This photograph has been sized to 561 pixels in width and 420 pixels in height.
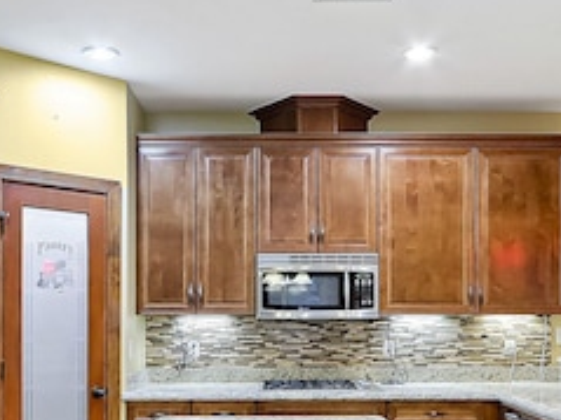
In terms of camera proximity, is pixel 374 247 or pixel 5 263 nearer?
pixel 5 263

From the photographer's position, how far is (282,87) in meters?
4.47

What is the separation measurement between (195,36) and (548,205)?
2.37m

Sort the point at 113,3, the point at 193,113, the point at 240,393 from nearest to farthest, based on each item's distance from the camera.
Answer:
the point at 113,3 < the point at 240,393 < the point at 193,113

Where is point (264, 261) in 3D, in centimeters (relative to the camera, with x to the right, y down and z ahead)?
(-10, 33, 434)

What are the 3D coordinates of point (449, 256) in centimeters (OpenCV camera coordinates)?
(105, 30, 442)

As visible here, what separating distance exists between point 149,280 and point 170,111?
1.22 m

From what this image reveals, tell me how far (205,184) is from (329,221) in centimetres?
80

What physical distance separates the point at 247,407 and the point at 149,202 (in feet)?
4.55

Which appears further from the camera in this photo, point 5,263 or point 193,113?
point 193,113

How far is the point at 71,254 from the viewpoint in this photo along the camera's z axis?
388 cm

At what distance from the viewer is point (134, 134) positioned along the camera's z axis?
4.53 meters

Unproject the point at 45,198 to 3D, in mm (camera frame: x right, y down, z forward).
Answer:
(-1244, -48, 3810)

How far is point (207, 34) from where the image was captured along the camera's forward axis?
3.65m

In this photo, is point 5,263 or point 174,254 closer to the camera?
point 5,263

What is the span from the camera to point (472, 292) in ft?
14.4

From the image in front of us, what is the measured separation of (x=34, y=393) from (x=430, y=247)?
247 centimetres

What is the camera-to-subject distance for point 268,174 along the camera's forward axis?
4446 mm

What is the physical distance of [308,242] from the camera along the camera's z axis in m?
4.39

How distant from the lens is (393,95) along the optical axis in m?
4.59

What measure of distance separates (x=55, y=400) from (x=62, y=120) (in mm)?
1517

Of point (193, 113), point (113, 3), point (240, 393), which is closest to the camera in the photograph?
point (113, 3)

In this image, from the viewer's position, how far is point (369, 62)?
4.02 meters
